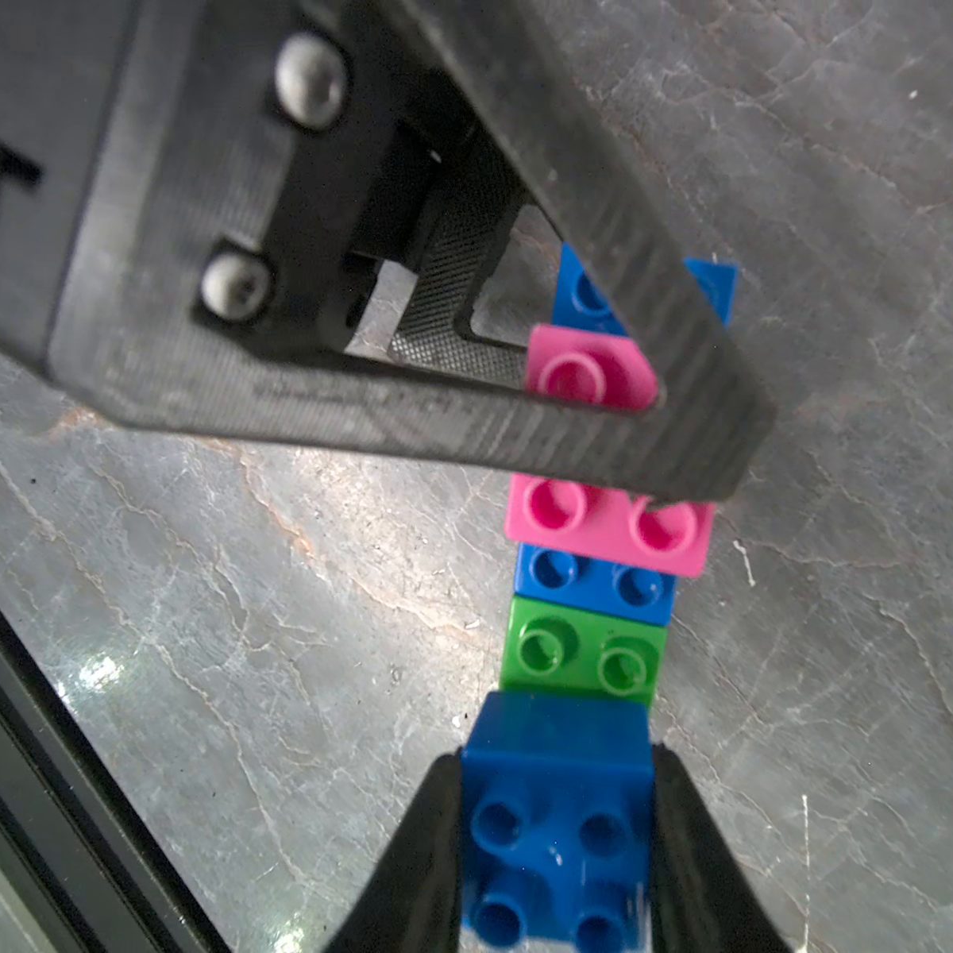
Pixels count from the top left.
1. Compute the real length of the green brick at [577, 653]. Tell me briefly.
I'd say 2.8 centimeters.
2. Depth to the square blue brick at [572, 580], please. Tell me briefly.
9.5 centimeters or so.
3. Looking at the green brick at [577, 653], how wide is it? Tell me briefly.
Best guess: 1.5 centimeters.
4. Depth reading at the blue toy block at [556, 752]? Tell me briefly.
Somewhere near 8.4 centimeters.
